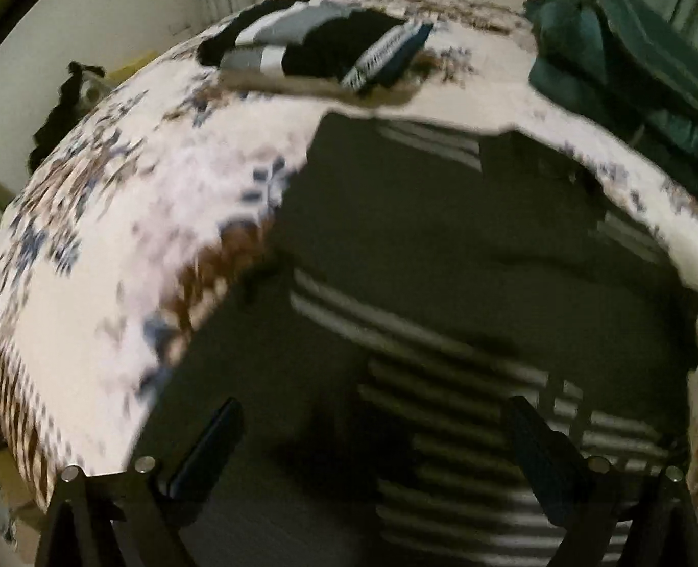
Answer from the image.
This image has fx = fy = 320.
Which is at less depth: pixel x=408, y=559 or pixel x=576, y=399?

Closer: pixel x=408, y=559

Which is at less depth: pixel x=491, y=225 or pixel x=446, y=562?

Closer: pixel x=446, y=562

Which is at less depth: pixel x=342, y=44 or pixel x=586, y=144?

Closer: pixel x=342, y=44

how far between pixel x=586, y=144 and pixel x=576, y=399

~373 mm

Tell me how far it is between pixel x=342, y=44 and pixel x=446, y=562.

About 465 mm.

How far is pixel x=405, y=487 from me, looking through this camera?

I'd estimate 159 mm.

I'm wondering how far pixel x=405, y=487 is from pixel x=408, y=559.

~52 mm

